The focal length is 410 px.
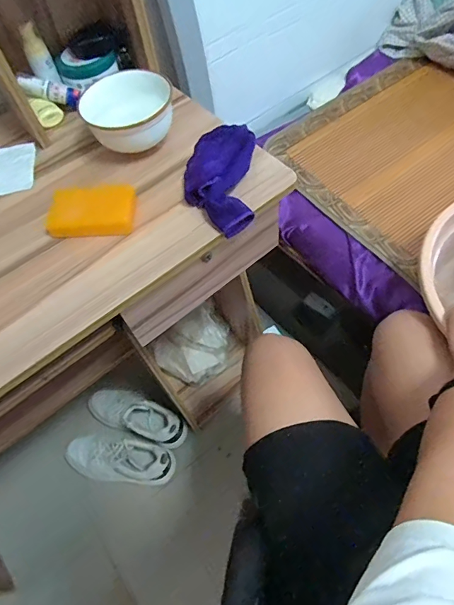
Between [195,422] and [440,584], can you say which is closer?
[440,584]

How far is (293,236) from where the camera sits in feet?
2.980

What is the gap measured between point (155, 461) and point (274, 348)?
1.844 ft

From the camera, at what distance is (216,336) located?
1.117 metres

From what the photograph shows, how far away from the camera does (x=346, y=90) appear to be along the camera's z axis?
1.059m

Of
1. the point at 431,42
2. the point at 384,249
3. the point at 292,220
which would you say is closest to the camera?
the point at 384,249

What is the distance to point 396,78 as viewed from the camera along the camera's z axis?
1035 millimetres

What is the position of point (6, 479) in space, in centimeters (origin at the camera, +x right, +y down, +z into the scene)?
(-56.6, 45.3, 106.2)

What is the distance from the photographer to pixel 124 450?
41.33 inches

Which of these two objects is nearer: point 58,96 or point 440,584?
point 440,584

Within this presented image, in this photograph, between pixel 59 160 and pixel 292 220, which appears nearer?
pixel 59 160

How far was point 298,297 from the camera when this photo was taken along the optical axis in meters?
1.297

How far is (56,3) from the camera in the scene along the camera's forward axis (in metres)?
0.657

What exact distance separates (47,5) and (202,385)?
85.2cm

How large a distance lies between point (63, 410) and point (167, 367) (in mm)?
314

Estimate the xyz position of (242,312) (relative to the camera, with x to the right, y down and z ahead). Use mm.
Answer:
(43, 28, 1127)

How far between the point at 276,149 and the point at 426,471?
768mm

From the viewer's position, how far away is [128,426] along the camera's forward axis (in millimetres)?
1072

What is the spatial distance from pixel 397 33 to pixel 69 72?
86.7cm

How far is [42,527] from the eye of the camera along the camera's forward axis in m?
1.026

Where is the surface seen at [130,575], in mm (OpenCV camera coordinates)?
(-233, 659, 1000)

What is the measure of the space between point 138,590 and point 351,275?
88.3cm

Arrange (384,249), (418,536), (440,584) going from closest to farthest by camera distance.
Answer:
(440,584)
(418,536)
(384,249)
